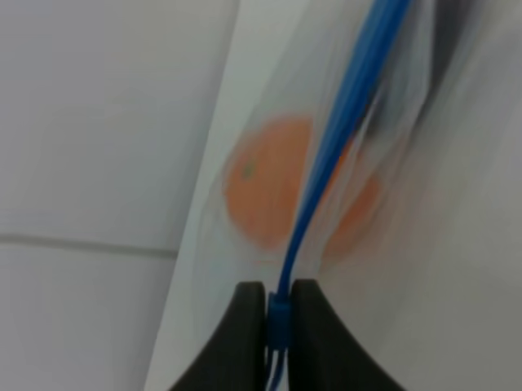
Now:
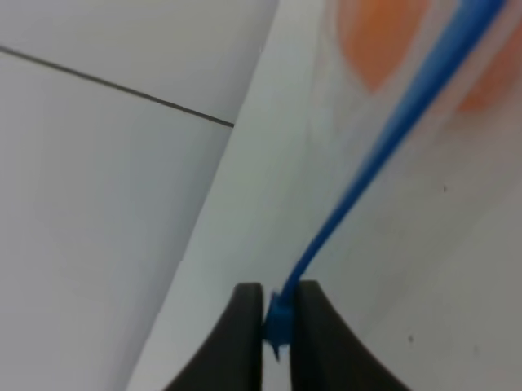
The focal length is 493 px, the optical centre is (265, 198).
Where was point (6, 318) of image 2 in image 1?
out of view
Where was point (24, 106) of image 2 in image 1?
out of view
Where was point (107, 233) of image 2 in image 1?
[64, 379]
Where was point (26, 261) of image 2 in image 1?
out of view
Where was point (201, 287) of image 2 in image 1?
out of view
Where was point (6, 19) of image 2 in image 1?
out of view
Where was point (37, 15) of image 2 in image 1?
out of view
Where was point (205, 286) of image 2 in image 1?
out of view
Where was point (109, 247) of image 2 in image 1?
out of view
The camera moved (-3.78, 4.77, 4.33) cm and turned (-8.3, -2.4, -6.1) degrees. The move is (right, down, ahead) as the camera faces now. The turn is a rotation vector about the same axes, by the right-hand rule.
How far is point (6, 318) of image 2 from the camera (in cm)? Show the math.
Same point in image 1: out of view, so can't triangulate
Estimated depth ~ 45.5 cm
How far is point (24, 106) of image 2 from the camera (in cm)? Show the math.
Same point in image 1: out of view, so can't triangulate
Estimated depth ~ 39.0 cm
